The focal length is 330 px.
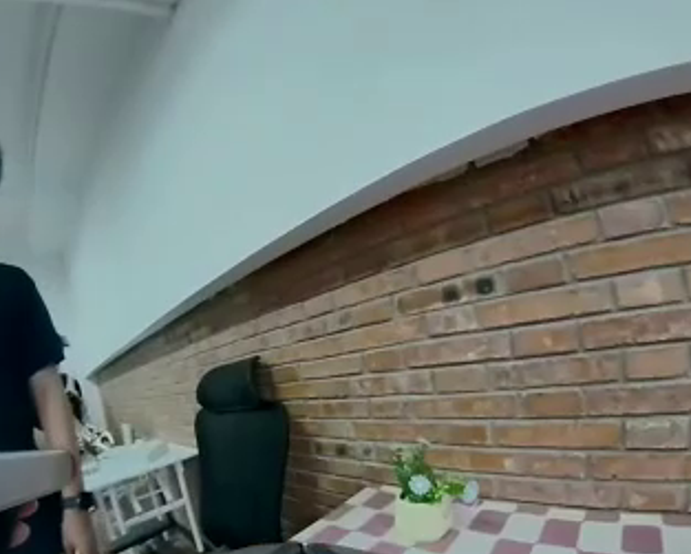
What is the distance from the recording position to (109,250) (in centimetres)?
188.0

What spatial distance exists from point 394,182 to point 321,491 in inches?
34.71

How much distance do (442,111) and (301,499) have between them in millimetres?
1127

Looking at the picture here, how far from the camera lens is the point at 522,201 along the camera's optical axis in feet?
1.99

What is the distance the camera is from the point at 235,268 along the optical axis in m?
0.97

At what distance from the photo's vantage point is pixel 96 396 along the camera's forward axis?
314.1 cm

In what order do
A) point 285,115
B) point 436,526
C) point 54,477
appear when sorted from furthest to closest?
1. point 285,115
2. point 436,526
3. point 54,477

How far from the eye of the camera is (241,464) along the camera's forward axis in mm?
897

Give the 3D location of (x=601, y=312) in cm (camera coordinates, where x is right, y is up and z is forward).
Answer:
(43.6, -3.4, 50.6)

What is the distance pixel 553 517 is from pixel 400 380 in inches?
16.93

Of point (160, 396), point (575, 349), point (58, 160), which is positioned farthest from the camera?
point (58, 160)

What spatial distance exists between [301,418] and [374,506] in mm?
389

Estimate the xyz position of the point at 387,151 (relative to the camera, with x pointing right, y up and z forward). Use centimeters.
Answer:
(7.8, 23.3, 63.2)

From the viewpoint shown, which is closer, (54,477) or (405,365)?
(54,477)

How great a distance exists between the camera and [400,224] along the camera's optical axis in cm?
76.8

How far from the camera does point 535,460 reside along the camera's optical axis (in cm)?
53.3

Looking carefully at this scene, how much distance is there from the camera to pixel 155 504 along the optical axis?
120.2 cm

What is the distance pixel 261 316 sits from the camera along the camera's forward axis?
108.4cm

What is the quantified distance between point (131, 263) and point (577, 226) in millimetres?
1824

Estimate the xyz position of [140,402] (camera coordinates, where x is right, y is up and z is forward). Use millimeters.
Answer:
(-1541, -866, 2076)

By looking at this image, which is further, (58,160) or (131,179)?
(58,160)

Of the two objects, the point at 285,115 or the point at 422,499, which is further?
the point at 285,115

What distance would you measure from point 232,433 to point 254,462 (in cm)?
14.9
